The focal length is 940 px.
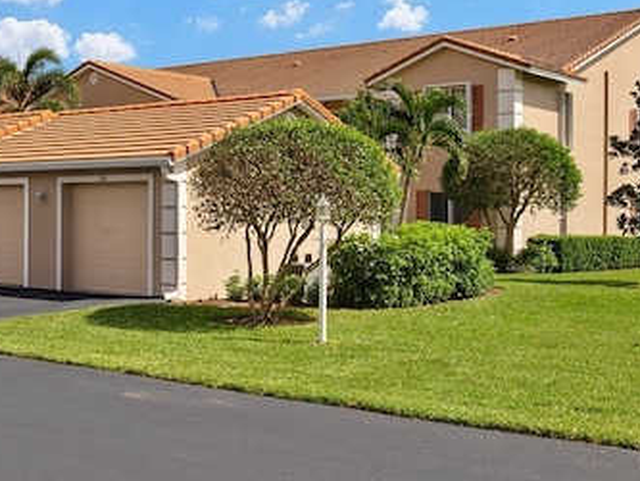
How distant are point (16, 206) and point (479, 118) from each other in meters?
14.8

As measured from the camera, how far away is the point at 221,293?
18.7 m

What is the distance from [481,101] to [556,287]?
31.3 feet

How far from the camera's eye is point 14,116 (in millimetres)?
25241

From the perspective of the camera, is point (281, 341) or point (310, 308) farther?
point (310, 308)

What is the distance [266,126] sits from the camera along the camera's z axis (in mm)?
14408

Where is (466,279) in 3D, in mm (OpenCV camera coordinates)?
(2785, 751, 18518)

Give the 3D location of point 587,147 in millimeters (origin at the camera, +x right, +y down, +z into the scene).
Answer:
(8752, -3086, 32007)

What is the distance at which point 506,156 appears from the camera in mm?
25437

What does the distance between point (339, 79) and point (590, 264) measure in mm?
11504

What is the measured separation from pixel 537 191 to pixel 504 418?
59.7 feet

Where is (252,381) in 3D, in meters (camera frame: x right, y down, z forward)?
(-0.71, 1.47, 9.88)

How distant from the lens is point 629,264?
3027 centimetres

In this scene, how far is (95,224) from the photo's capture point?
19136 mm

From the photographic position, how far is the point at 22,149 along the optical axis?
2089 cm

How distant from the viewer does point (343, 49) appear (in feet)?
129

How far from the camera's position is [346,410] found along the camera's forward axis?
8773 mm

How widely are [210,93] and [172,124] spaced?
60.6 ft

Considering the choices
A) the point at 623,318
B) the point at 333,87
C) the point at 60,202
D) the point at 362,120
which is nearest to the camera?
the point at 623,318

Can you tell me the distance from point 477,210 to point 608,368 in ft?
54.7

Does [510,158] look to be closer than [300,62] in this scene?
Yes

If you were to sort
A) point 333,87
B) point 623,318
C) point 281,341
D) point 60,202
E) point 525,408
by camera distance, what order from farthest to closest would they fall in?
point 333,87 > point 60,202 > point 623,318 > point 281,341 > point 525,408

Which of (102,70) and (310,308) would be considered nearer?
(310,308)
